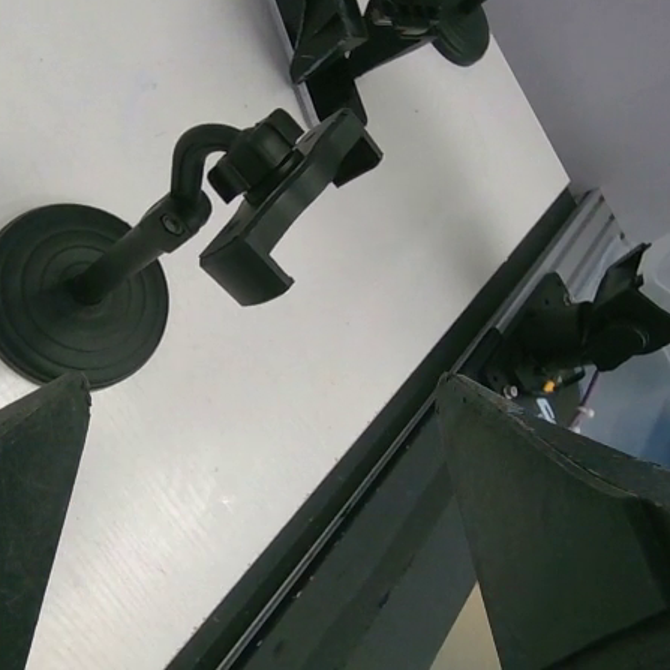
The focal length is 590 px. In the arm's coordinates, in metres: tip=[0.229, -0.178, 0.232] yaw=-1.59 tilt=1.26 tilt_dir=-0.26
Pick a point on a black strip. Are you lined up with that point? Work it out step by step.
Black strip: at (221, 633)
Going straight down, the gripper lands at: (35, 445)
Gap right in the picture ~ 0.122 m
Gap up in the picture ~ -0.108 m
Picture right, in the arm's axes = (cos(yaw), sin(yaw)) = (cos(-1.59), sin(-1.59)) = (-0.019, -1.000)
Picture up, in the arm's axes = (-sin(yaw), cos(yaw)) = (1.000, -0.019)
Move = gap right * picture right + gap up * picture up = 0.122 * (-0.019, -1.000) + (-0.108) * (1.000, -0.019) = (-0.110, -0.120) m
New position = tip + move = (0.229, -0.178) + (-0.110, -0.120) = (0.119, -0.298) m
Length of the move = sqrt((-0.110)**2 + (-0.120)**2) = 0.163 m
Lined up (within 0.02 m)? 0.163 >= 0.02, so no
